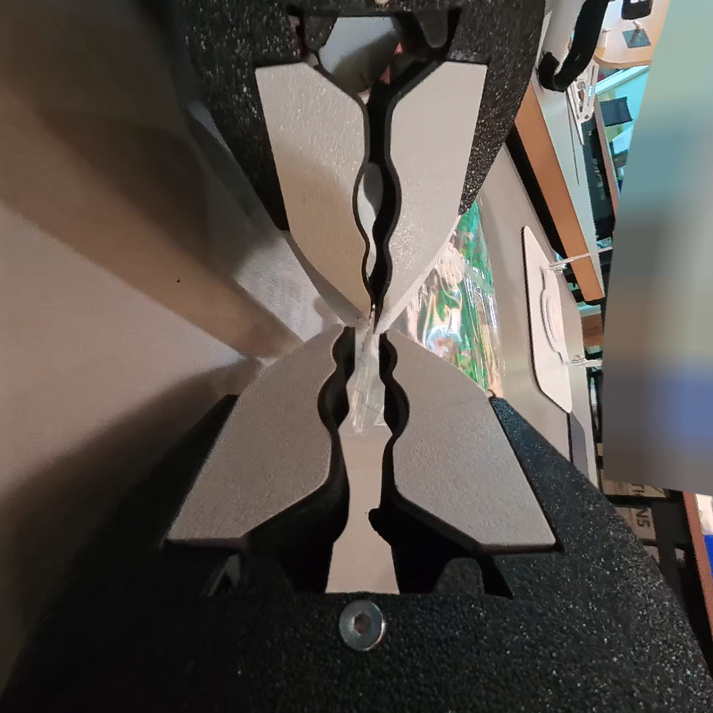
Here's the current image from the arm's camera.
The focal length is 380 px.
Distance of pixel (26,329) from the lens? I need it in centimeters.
9.2 cm
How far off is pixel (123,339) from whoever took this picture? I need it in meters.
0.108 m
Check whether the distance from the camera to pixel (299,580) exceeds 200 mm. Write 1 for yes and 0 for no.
0
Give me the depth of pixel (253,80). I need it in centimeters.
9.7 cm
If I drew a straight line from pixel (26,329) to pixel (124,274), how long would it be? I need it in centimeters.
2.8 cm
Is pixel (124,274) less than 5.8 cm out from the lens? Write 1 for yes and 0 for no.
0
